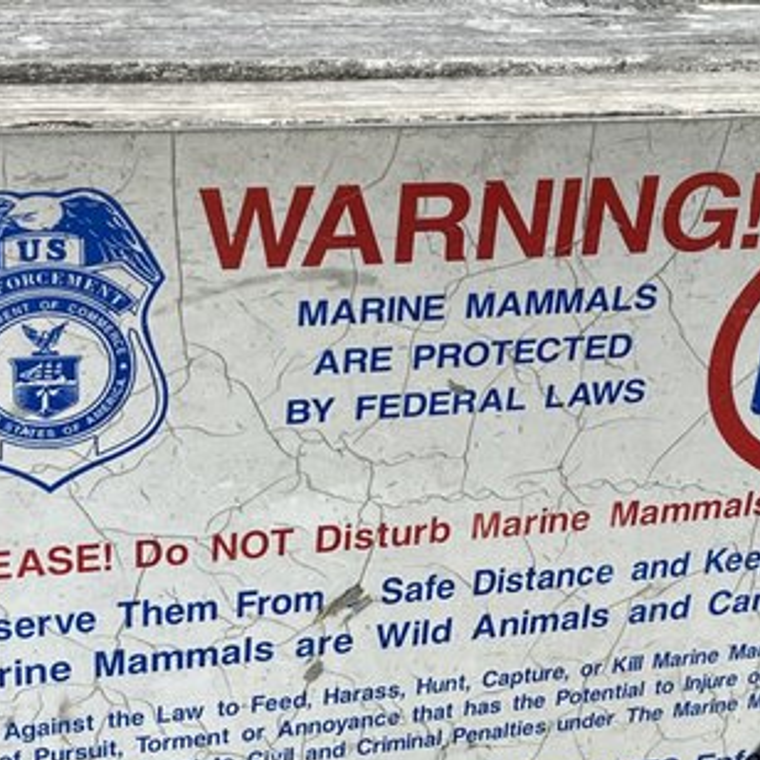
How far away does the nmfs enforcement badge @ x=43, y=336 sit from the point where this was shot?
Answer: around 0.973 metres
